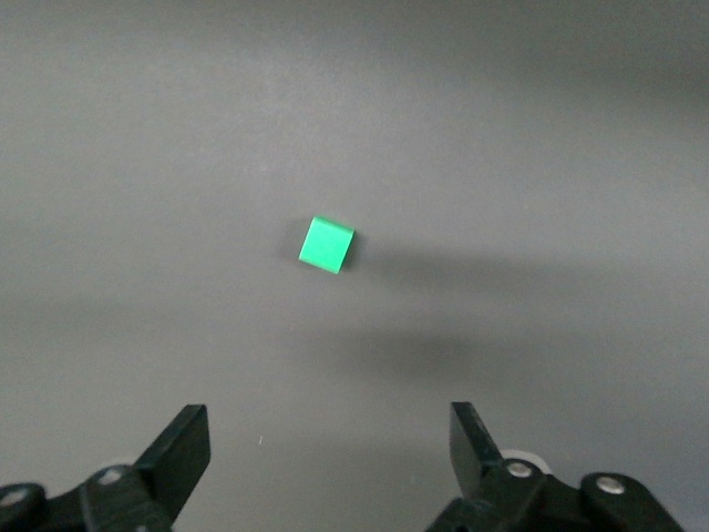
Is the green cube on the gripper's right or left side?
Left.

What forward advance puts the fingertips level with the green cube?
7.8 inches.

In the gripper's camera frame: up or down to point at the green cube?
Up.

